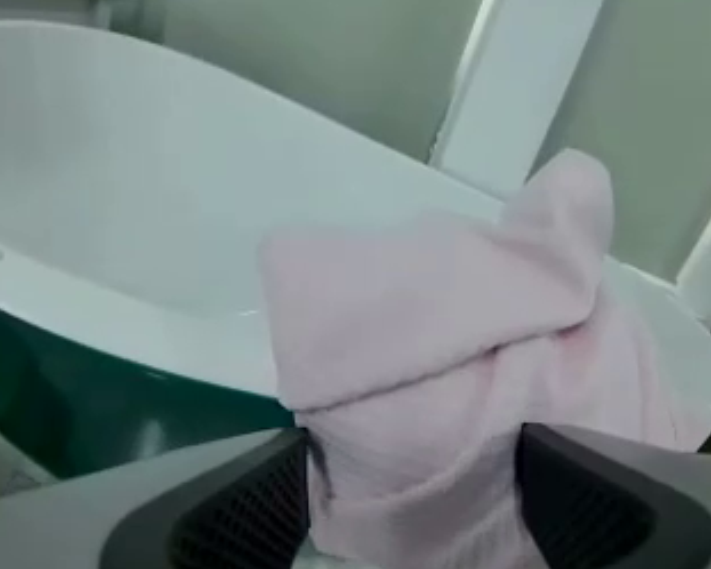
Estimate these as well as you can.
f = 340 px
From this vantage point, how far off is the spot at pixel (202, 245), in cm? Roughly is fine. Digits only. 66
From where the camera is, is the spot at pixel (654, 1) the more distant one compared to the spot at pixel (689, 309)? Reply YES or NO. NO
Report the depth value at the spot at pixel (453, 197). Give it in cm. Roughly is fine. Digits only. 73
